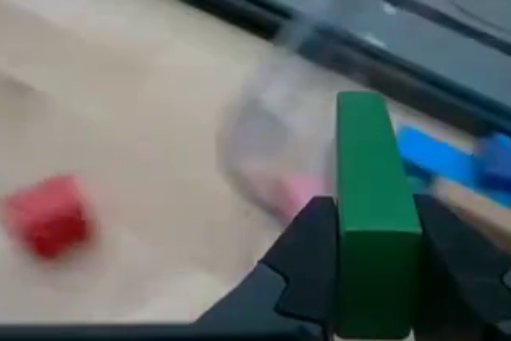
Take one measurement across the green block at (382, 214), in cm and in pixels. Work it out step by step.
True size ~ 1.4 cm
Opposite edges: (338, 214), (416, 214)
Size in pixels = 416 - 338 = 78 px
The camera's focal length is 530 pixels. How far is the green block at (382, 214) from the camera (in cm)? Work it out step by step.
Depth = focal length * true size / size in pixels = 530 * 1.4 / 78 = 9.5 cm
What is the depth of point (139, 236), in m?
0.270
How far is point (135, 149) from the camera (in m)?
0.299
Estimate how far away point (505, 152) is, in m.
0.297
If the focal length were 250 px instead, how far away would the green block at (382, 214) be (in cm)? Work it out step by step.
Depth = focal length * true size / size in pixels = 250 * 1.4 / 78 = 4.5 cm
